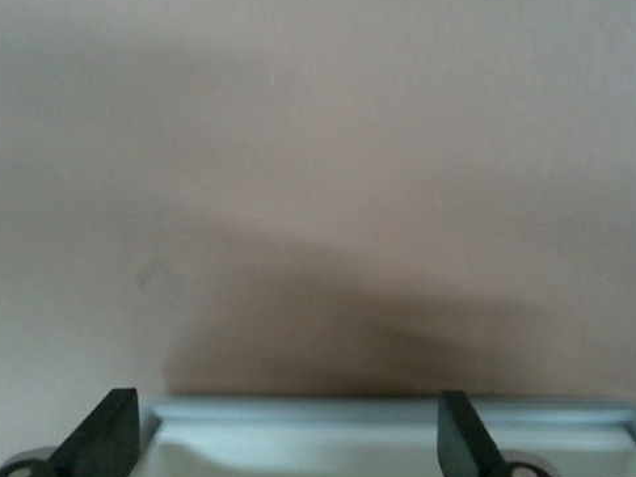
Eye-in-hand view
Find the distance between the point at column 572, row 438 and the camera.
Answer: 25.9 cm
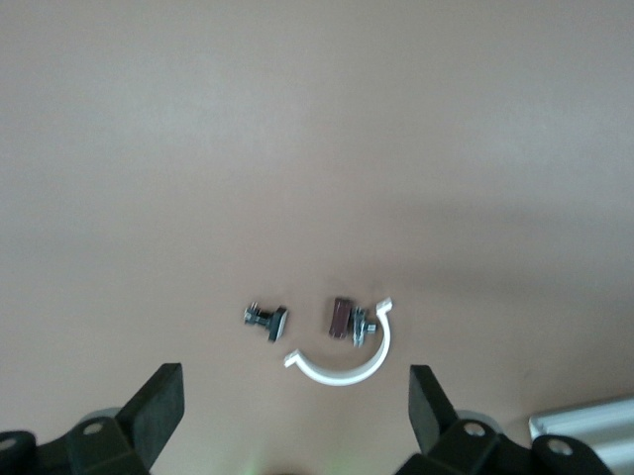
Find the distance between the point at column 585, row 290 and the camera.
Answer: 60.2 cm
